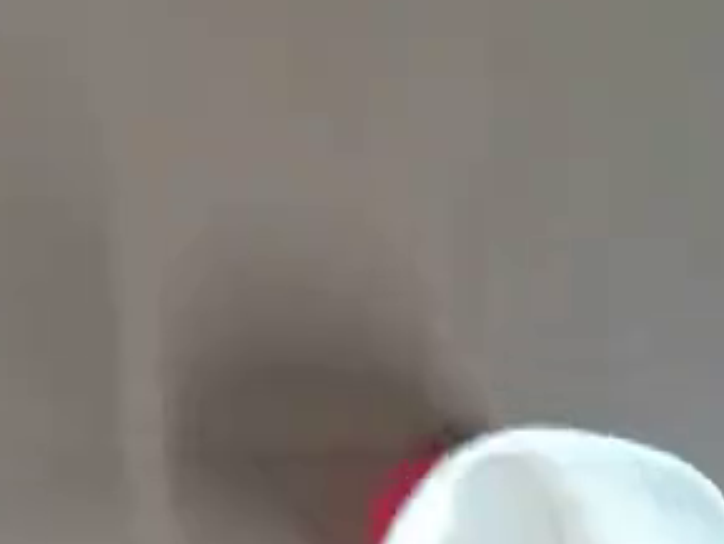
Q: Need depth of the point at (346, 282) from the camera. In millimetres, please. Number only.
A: 274
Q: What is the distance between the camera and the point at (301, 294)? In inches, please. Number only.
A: 10.7
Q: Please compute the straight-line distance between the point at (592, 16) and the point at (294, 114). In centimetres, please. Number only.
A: 8.8
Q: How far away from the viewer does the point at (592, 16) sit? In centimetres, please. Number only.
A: 29.1
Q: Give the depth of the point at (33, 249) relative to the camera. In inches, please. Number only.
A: 10.4
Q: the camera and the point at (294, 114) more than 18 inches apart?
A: No
